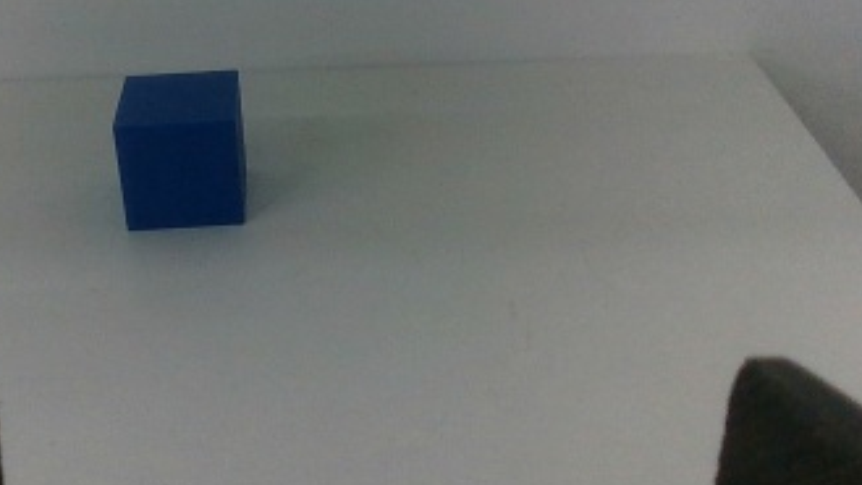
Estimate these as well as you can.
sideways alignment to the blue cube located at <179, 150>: 5.7 cm to the left
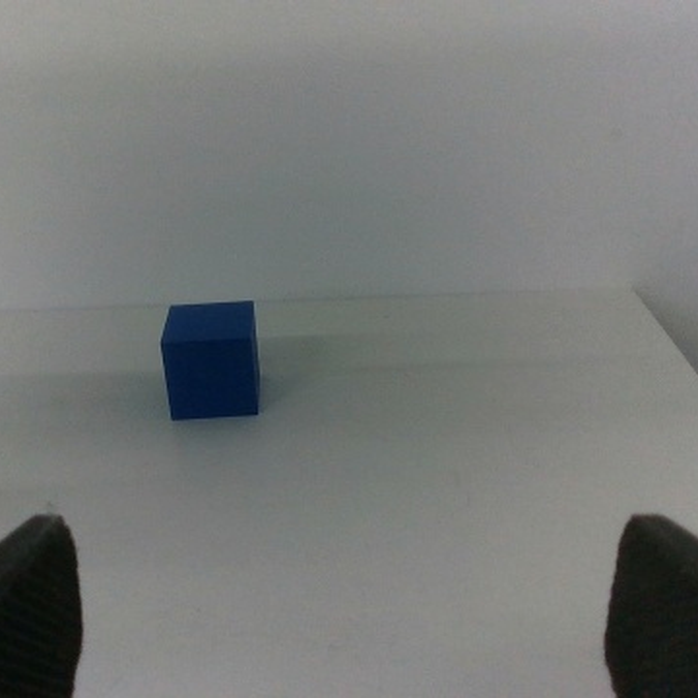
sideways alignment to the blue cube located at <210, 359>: 5.8 cm to the left
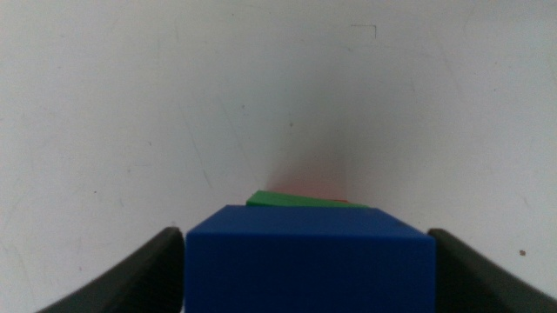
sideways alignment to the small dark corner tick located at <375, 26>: 5.2 cm to the right
